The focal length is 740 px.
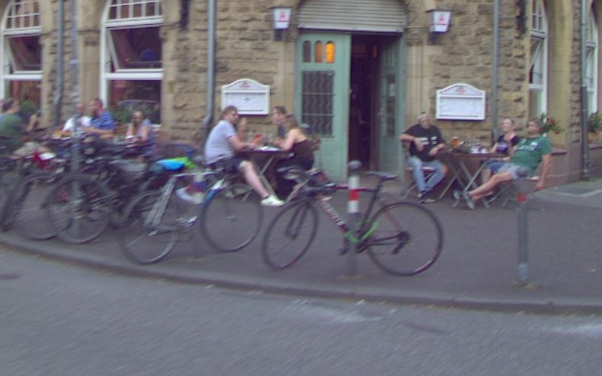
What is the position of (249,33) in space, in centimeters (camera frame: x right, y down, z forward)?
(-82, -239, 1190)

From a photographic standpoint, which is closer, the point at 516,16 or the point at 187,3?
the point at 187,3

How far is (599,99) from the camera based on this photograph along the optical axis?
58.7 ft

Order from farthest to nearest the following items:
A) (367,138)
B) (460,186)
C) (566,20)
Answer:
(367,138), (566,20), (460,186)

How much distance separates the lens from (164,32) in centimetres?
1225

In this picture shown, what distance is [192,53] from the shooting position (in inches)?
473

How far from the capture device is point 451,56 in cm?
1243

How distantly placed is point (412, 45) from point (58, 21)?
6668 mm

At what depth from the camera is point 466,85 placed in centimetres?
1246

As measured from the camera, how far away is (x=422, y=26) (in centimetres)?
1231

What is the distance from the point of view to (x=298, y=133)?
35.8 ft

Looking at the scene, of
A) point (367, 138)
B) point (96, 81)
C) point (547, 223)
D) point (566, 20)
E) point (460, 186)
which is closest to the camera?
point (547, 223)

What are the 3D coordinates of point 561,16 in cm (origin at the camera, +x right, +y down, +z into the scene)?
(478, -315, 1497)

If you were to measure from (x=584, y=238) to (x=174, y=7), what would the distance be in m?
6.81

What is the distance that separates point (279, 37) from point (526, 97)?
13.8 feet

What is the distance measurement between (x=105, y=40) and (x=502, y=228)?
25.7ft

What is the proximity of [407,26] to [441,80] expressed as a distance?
1.00 metres

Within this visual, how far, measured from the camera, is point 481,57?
1254 cm

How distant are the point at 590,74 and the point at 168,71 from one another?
8.33m

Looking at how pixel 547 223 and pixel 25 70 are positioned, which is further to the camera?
pixel 25 70

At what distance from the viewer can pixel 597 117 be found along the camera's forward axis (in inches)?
668

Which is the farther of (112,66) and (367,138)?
(367,138)

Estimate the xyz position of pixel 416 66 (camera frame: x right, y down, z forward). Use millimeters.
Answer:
(1814, -1902, 12467)
